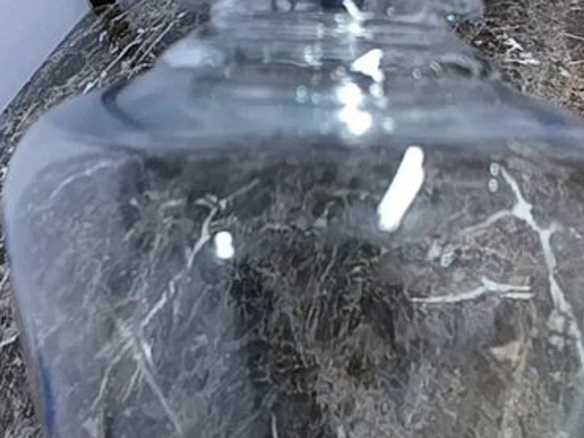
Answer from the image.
Compare the depth of the spot at pixel (13,348) and the spot at pixel (33,52); which is closer to the camera?
Answer: Going with the spot at pixel (13,348).
What's the range from the camera to the spot at pixel (26,13)? Use cm.
Answer: About 68.5 centimetres.
Depth reading at the spot at pixel (38,96)? Use cm.
Answer: The spot at pixel (38,96) sits about 60.3 centimetres away.
So how far is the spot at pixel (38,96) from the spot at pixel (18,106)? Use cm.
Answer: approx 3.4 centimetres
Does the gap between the lens and the spot at pixel (123,57) exceed 100 centimetres? Return a boolean.
Answer: False
